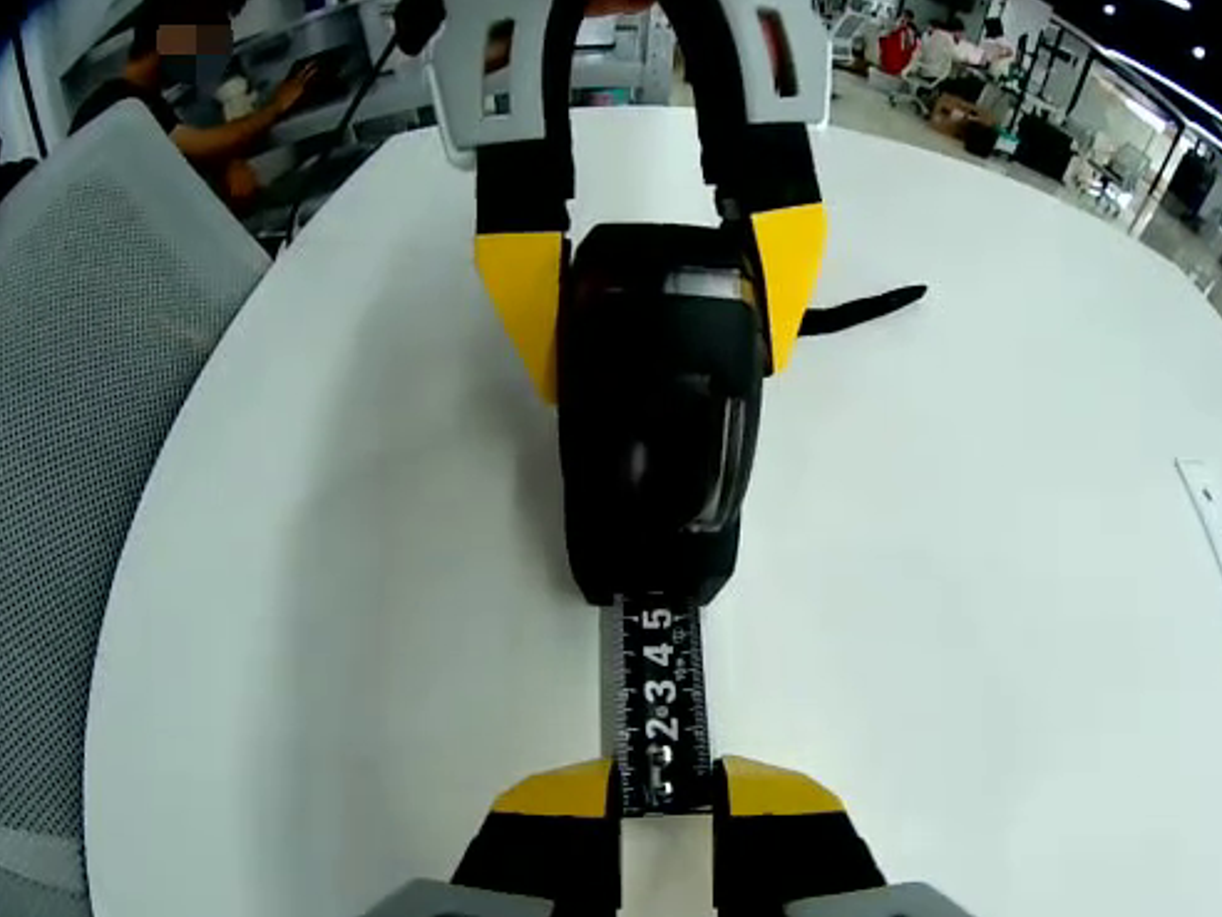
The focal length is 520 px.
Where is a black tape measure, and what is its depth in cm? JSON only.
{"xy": [659, 697], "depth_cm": 12.1}
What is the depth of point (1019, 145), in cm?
286.6
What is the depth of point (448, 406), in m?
0.18
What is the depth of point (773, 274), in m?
0.13
